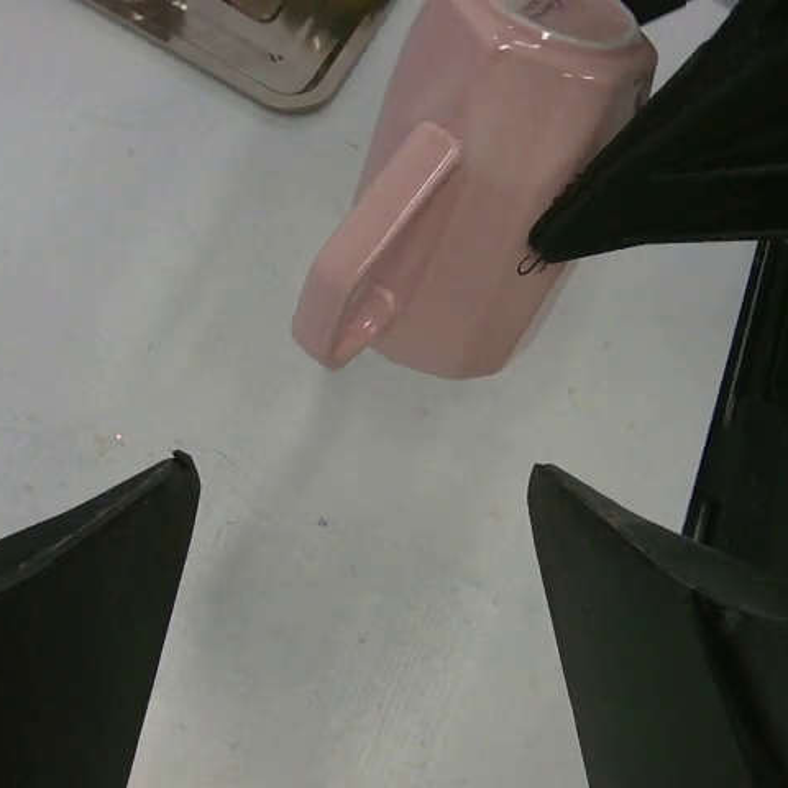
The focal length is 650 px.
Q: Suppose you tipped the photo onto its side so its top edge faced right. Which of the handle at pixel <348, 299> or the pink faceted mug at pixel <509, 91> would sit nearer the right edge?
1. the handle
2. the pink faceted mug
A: 2
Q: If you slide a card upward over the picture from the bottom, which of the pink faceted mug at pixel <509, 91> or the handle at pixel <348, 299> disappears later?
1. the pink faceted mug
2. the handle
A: 1
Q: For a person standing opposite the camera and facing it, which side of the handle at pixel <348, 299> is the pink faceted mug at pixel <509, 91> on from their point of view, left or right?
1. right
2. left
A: 2
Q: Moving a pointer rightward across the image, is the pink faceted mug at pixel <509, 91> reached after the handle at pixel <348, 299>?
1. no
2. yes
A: 2
